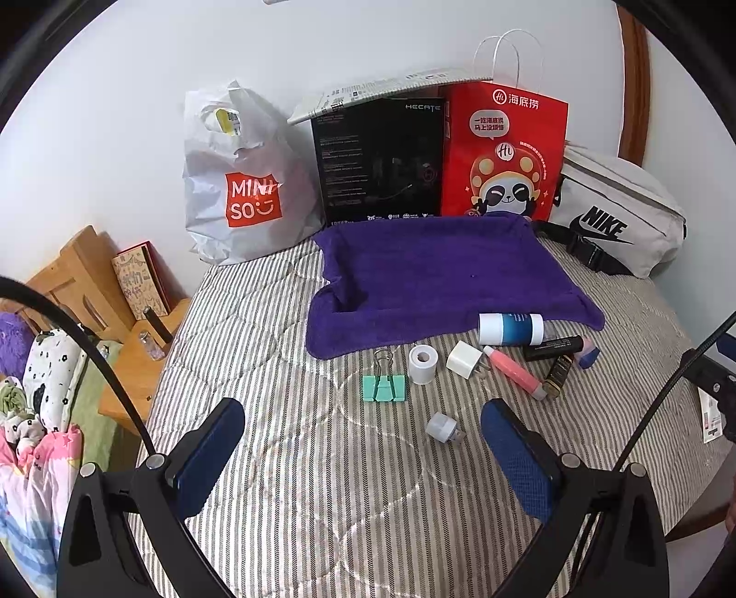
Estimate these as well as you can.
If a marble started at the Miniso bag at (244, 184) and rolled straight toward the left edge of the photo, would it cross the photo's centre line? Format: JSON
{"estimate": "no"}
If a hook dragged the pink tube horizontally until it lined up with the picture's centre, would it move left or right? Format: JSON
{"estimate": "left"}
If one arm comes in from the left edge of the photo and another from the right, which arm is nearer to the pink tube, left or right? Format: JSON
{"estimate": "right"}
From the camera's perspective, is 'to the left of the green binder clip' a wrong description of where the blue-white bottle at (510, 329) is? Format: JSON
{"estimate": "yes"}
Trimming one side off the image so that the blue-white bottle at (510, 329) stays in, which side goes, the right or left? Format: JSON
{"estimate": "left"}
